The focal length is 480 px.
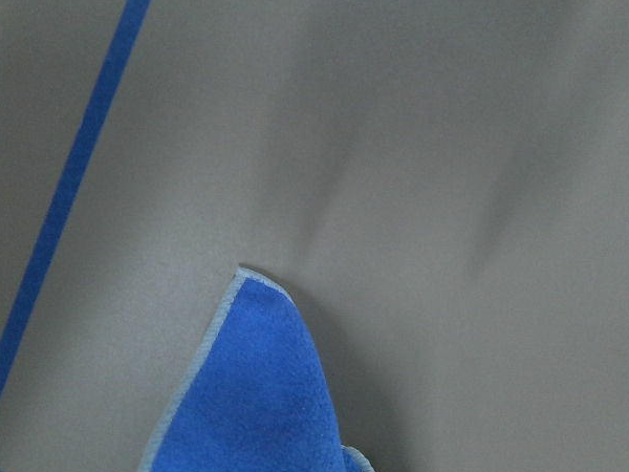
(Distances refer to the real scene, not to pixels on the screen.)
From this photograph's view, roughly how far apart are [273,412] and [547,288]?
16.3 cm

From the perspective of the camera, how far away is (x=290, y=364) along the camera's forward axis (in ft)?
0.758

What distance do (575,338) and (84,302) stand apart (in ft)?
0.886

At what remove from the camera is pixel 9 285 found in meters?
0.253

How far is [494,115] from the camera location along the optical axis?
247 millimetres

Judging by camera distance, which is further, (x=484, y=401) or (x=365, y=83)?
(x=484, y=401)

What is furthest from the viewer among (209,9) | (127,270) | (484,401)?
(484,401)

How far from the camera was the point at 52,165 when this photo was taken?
24.2 centimetres

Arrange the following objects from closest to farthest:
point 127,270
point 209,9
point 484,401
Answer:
point 209,9 → point 127,270 → point 484,401

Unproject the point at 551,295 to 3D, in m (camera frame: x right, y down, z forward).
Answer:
(0.131, 0.033, 0.268)

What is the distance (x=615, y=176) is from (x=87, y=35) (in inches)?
10.90

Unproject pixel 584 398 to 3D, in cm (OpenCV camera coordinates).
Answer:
(15.7, 9.4, 28.1)

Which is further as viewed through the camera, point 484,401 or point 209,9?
point 484,401

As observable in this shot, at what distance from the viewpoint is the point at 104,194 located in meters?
0.246

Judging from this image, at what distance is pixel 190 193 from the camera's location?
24.8 cm

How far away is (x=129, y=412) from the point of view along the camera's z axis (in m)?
0.270

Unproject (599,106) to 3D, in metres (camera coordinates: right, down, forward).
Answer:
(0.147, -0.067, 0.248)

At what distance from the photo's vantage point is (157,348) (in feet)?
0.864

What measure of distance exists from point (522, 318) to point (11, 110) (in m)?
0.286

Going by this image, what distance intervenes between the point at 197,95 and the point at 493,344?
0.679 ft

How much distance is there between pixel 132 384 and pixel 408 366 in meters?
0.153

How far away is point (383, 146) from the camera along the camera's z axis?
0.812 feet
